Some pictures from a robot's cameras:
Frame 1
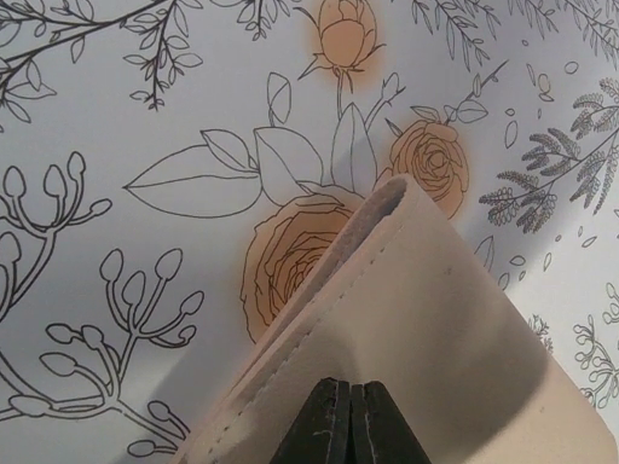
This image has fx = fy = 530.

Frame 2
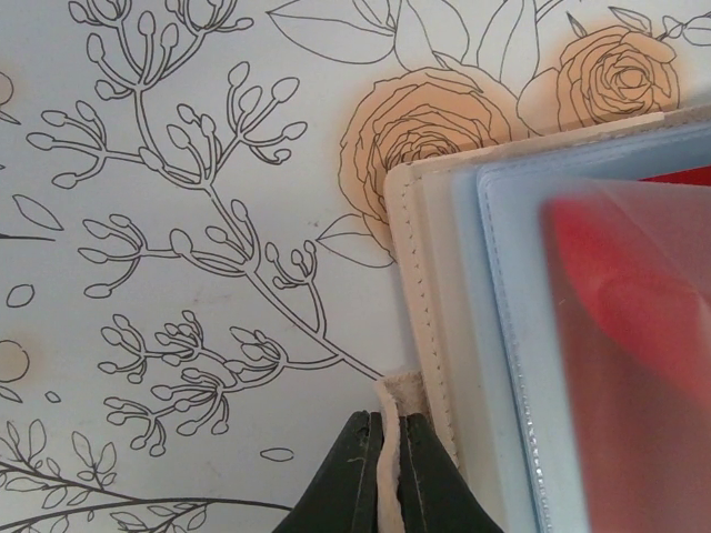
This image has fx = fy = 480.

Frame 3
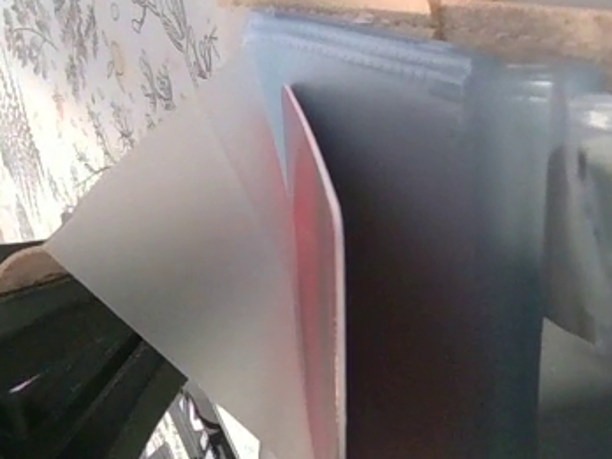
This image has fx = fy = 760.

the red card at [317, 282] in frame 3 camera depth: 11 centimetres
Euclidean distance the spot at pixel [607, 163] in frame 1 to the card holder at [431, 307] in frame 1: 11 centimetres
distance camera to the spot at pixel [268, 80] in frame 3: 12 centimetres
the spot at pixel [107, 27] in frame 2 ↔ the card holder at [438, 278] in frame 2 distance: 8 centimetres
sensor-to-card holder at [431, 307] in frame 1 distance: 11 centimetres
